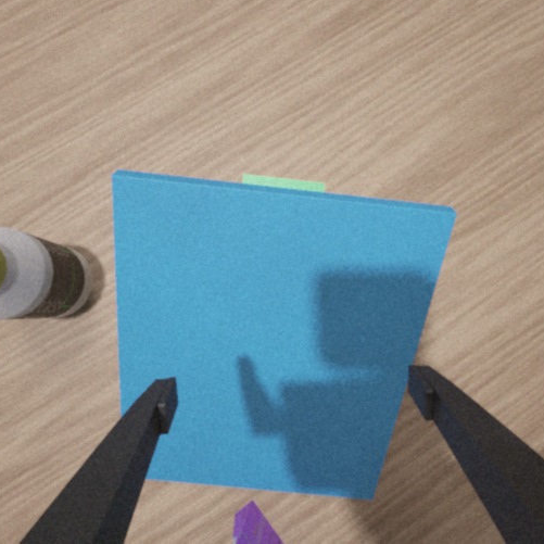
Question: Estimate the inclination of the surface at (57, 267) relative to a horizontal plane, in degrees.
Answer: 90

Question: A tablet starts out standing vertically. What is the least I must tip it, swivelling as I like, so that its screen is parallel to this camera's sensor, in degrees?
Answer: 85

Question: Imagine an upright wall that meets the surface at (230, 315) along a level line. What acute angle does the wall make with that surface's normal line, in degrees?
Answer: 33

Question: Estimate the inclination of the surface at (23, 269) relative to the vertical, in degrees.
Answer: 27

